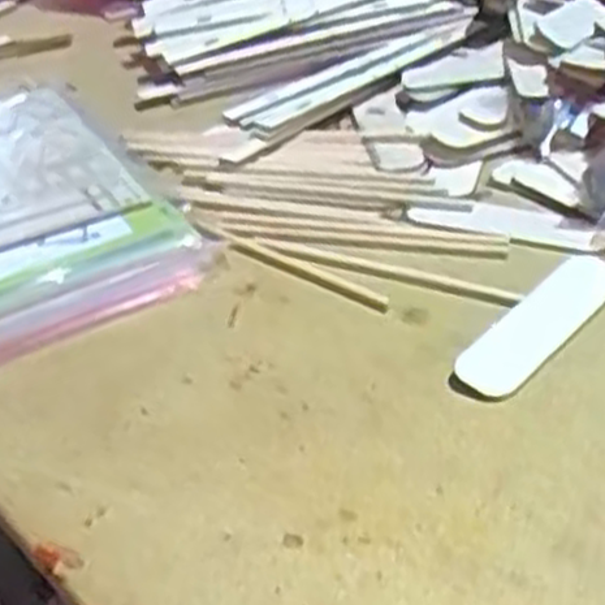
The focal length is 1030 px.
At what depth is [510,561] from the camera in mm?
339

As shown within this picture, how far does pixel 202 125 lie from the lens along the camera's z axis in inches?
24.63

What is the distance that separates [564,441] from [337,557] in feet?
0.317

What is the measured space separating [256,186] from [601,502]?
280 mm

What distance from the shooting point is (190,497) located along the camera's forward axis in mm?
380

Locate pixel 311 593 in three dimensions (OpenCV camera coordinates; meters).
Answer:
(0.003, 0.097, 0.338)

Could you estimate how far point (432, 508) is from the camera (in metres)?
0.360

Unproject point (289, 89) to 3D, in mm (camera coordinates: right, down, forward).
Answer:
(-8, -133, 646)

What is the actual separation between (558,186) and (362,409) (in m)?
0.191

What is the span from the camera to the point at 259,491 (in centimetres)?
38.0

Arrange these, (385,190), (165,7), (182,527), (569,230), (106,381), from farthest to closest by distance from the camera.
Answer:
(165,7), (385,190), (569,230), (106,381), (182,527)

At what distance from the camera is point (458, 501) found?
0.362m

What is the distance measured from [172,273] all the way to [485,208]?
0.162 m

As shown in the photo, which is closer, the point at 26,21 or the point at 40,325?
the point at 40,325

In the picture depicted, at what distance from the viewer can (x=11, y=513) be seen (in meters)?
0.383

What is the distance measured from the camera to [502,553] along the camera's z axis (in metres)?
0.342

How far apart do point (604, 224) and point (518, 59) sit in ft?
0.549

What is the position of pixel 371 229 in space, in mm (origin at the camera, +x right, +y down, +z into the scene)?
(35, -37, 520)

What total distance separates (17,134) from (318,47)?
8.20 inches

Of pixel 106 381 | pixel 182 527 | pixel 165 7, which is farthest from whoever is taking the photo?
pixel 165 7

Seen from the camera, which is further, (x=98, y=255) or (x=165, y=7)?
(x=165, y=7)

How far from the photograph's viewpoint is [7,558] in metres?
1.190

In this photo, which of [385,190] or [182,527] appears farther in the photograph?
[385,190]
